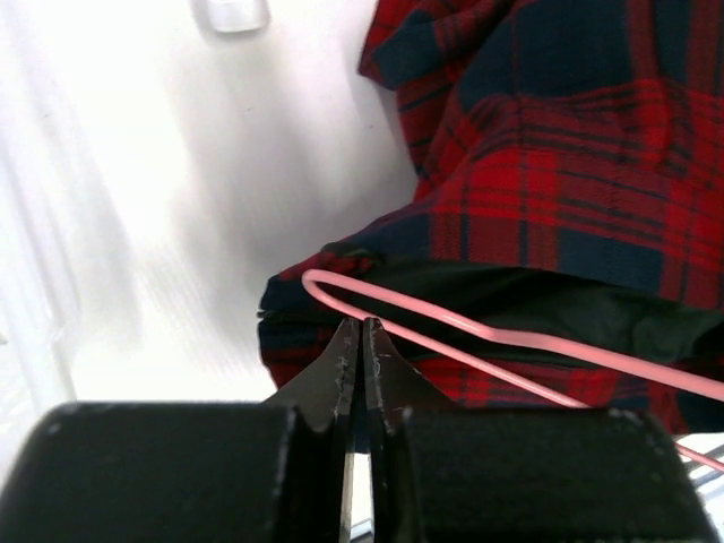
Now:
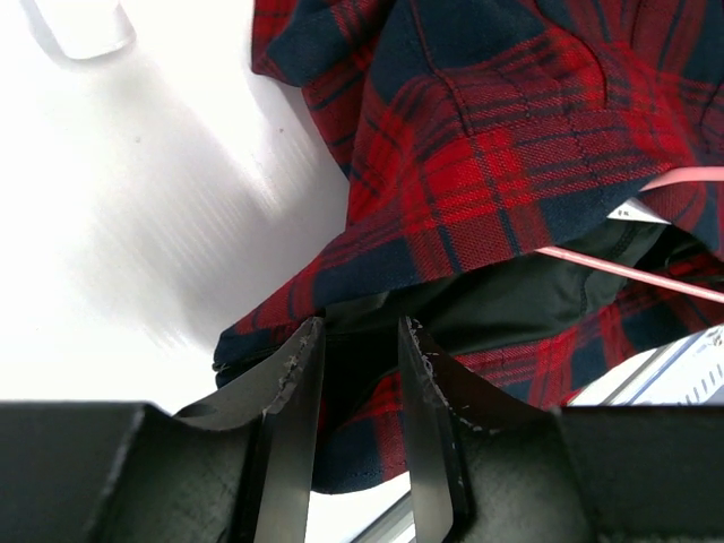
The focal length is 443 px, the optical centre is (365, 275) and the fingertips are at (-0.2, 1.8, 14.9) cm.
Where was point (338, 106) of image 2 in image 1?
[423, 112]
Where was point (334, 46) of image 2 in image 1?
[428, 56]
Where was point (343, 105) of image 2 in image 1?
[428, 112]
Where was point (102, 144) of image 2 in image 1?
[219, 106]
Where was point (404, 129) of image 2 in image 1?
[476, 139]
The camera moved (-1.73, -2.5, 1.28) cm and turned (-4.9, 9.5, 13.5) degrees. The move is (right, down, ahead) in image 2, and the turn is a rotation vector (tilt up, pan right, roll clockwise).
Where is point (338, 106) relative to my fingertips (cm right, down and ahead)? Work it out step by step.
Same point in image 1: (423, 112)
Lens distortion: small
Corrected for the turn = (423, 112) rotated by (4.9, -9.5, -13.5) degrees = (305, 67)
Shift in y = 67 − 106 = -39 px
Pixels from centre = 67 − 275 = -208 px
Depth = (focal length × move down − pixels from centre × move ahead) ÷ shift = (443 × (-2.5) − (-208) × 1.28) ÷ (-39) = (-1107.5 − (-266.24)) ÷ (-39) = -841.26 ÷ (-39) = 21.6 cm
Right of the camera = (x − centre x) × depth ÷ focal length = (338 − 365) × 21.6 ÷ 443 = -1.3 cm
Down from the camera = (y − centre y) × depth ÷ focal length = (106 − 275) × 21.6 ÷ 443 = -8.2 cm
Offset = (right, down, depth) − fingertips = (-1.3, -8.2, 21.6) − (-0.2, 1.8, 14.9) = (-1.1, -10.0, 6.7) cm
Is that point where the fingertips would close? no
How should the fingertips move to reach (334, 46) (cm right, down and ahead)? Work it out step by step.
Same point in image 1: (428, 56)
Lens distortion: small
Corrected for the turn = (428, 56) rotated by (4.9, -9.5, -13.5) degrees = (296, 6)
Shift in y = 6 − 46 = -40 px
Pixels from centre = 6 − 275 = -269 px
Depth = (focal length × move down − pixels from centre × move ahead) ÷ shift = (443 × (-2.5) − (-269) × 1.28) ÷ (-40) = (-1107.5 − (-344.32)) ÷ (-40) = -763.18 ÷ (-40) = 19.1 cm
Right of the camera = (x − centre x) × depth ÷ focal length = (334 − 365) × 19.1 ÷ 443 = -1.3 cm
Down from the camera = (y − centre y) × depth ÷ focal length = (46 − 275) × 19.1 ÷ 443 = -9.9 cm
Offset = (right, down, depth) − fingertips = (-1.3, -9.9, 19.1) − (-0.2, 1.8, 14.9) = (-1.1, -11.7, 4.2) cm
Is that point where the fingertips would close? no
